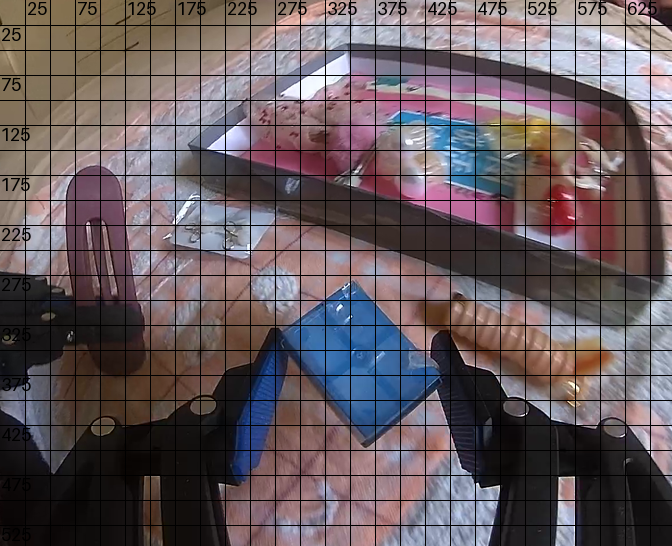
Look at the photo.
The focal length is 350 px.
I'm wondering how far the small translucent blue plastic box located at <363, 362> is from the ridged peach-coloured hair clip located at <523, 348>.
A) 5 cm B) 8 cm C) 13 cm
B

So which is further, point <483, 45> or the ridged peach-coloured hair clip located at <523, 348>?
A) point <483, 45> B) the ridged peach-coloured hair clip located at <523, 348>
A

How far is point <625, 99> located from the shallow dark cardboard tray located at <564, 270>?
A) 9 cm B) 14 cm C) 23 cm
C

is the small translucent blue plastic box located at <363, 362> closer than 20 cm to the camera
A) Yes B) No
A

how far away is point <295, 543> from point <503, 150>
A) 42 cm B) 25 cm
B

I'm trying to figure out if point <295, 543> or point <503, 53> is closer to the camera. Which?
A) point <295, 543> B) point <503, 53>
A

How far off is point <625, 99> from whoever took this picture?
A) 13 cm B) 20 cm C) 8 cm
B

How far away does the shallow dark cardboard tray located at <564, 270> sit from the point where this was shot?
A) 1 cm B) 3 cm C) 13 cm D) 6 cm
C

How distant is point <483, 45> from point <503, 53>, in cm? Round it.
4 cm

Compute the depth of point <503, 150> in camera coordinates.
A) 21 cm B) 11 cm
A

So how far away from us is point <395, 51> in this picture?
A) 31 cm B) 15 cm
A

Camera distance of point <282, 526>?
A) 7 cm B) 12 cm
B

